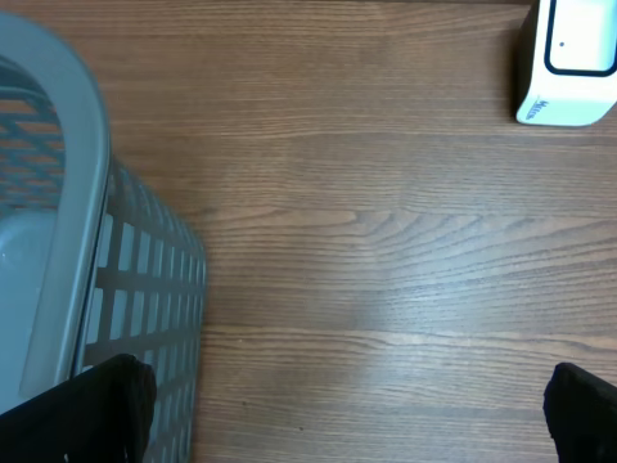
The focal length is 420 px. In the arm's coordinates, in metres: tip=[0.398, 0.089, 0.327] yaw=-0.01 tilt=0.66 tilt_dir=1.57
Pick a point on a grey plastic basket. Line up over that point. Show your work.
Grey plastic basket: at (71, 269)
Spot straight below the gripper: (347, 332)
Offset right in the image ≈ -0.100 m
Offset up in the image ≈ 0.031 m
Image right, in the arm's axes = (cos(yaw), sin(yaw)) = (cos(-0.01), sin(-0.01)) = (1.000, -0.010)
Image up, in the arm's axes = (-sin(yaw), cos(yaw)) = (0.010, 1.000)
Move = offset right × image right + offset up × image up = -0.100 × (1.000, -0.010) + 0.031 × (0.010, 1.000) = (-0.100, 0.032) m
Target = tip + move = (0.398, 0.089) + (-0.100, 0.032) = (0.298, 0.121) m
Distance to move = √((-0.100)² + 0.032²) = 0.105 m
Lined up before moving (within 0.02 m)? 0.105 ≥ 0.02, so no
